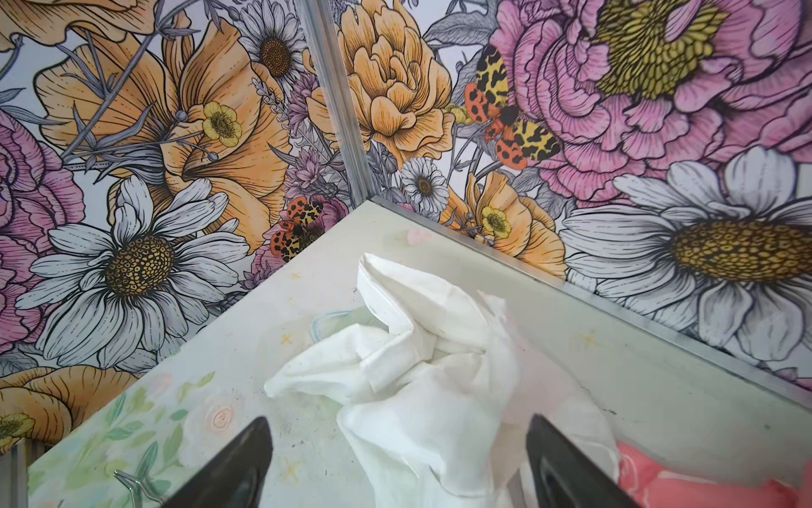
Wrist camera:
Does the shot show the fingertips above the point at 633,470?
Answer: yes
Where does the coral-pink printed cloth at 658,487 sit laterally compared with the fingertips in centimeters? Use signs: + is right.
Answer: 24.9
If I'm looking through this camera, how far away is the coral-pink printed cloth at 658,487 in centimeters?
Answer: 26.8
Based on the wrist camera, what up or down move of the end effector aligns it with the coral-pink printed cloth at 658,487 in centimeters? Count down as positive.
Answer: 20.5
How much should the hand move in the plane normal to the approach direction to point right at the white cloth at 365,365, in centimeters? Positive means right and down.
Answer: [-3.4, 14.5]
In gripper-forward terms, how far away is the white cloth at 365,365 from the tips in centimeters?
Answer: 17.6
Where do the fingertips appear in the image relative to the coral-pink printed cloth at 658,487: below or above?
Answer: above
